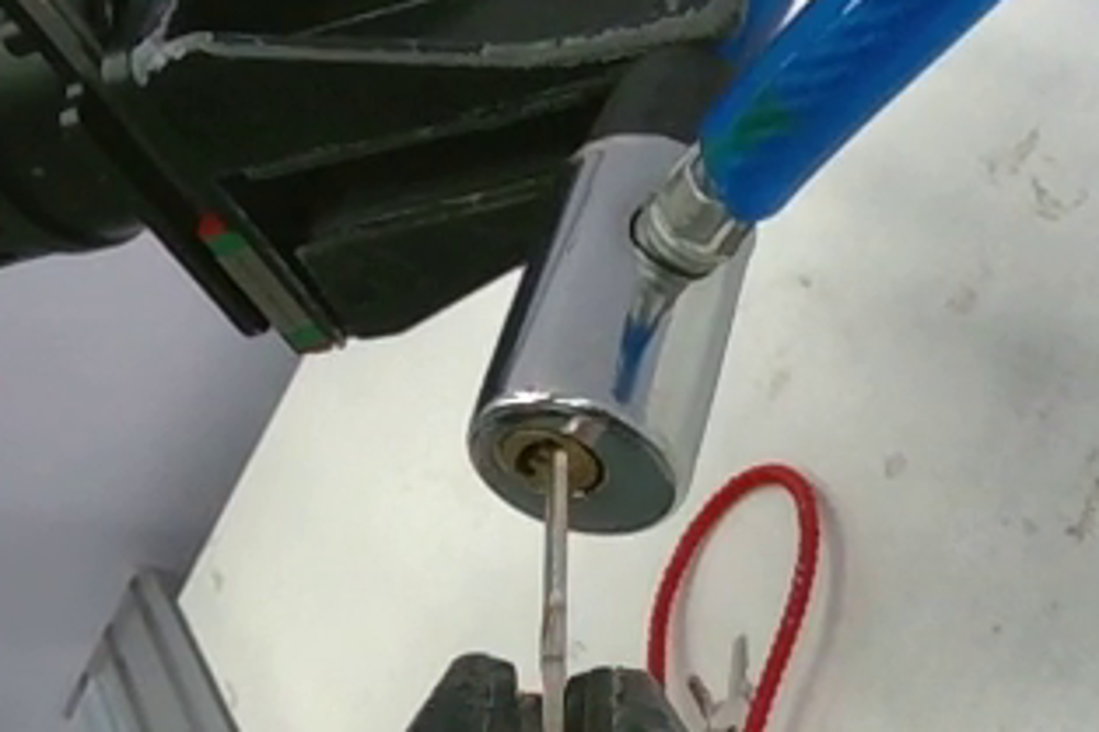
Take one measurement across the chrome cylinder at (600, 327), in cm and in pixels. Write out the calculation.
Actual size ~ 2.4 cm
Endpoints: (515, 302), (719, 363)
Apparent size = sqrt((719 - 515)**2 + (363 - 302)**2) = 213 px
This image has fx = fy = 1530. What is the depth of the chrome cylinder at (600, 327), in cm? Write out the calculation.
Distance from the camera = focal length * actual size / apparent size = 1530 * 2.4 / 213 = 17.2 cm
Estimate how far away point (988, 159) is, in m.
0.405
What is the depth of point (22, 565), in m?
0.737
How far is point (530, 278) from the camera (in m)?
0.173
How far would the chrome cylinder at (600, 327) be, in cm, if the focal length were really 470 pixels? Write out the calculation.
Distance from the camera = focal length * actual size / apparent size = 470 * 2.4 / 213 = 5.3 cm
